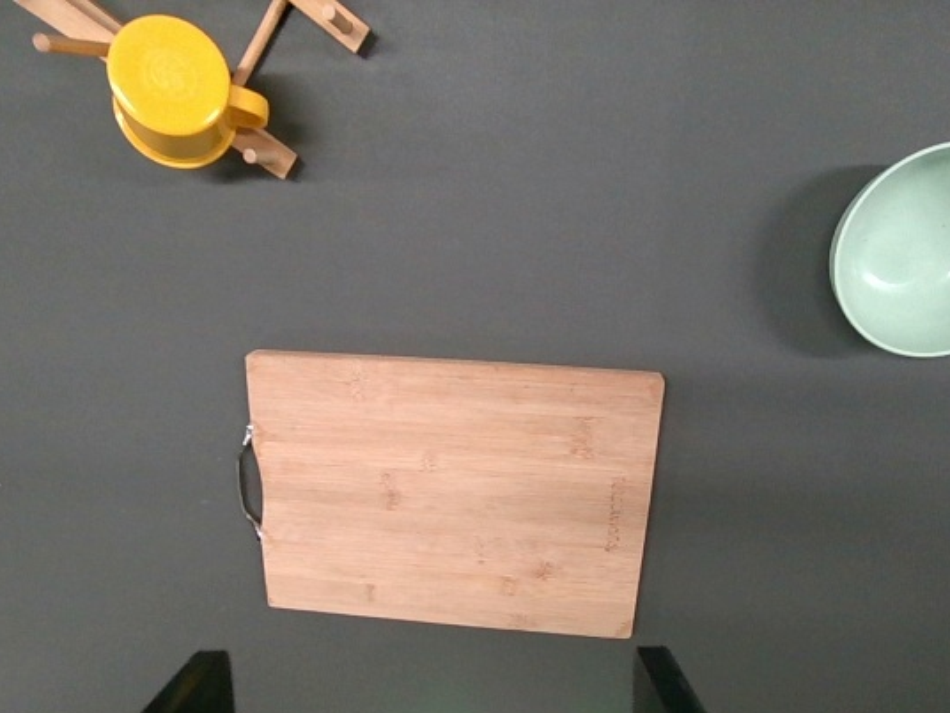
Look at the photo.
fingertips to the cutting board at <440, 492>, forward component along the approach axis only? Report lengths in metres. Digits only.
0.407

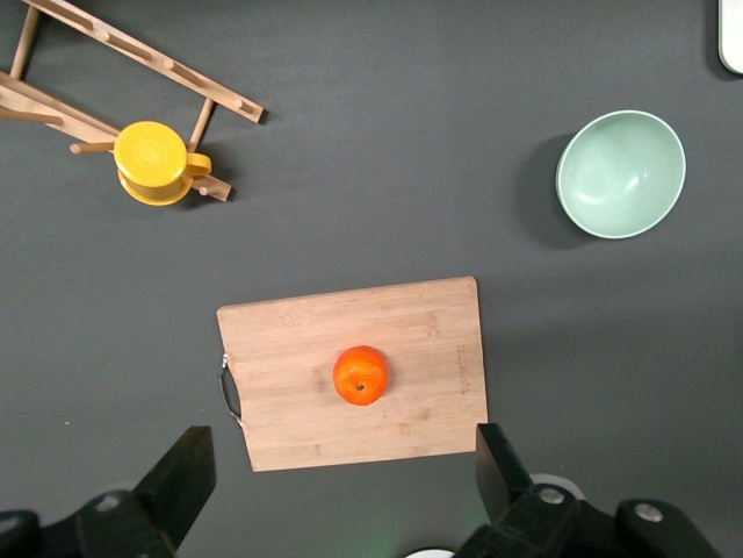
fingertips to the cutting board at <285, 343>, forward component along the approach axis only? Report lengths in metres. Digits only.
0.415

